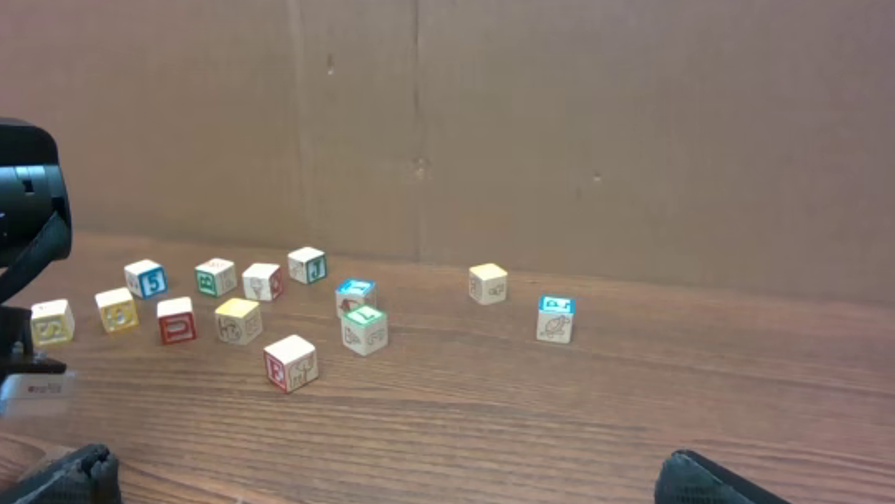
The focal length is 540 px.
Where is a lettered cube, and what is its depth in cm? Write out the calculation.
Pixel: (290, 353)
Endpoints: (267, 374), (315, 352)
Size in pixels = sqrt((315 - 267)^2 + (374 - 352)^2) = 53 px
True size: about 4.2 cm
Distance = focal length * true size / size in pixels = 540 * 4.2 / 53 = 42.8 cm
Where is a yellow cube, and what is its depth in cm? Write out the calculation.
Pixel: (50, 314)
Endpoints: (47, 301), (55, 344)
Size in pixels = sqrt((55 - 47)^2 + (344 - 301)^2) = 44 px
True size: about 4.0 cm
Distance = focal length * true size / size in pixels = 540 * 4.0 / 44 = 49.1 cm
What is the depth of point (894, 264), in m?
0.51
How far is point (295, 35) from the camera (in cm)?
58.4
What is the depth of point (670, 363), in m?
0.45
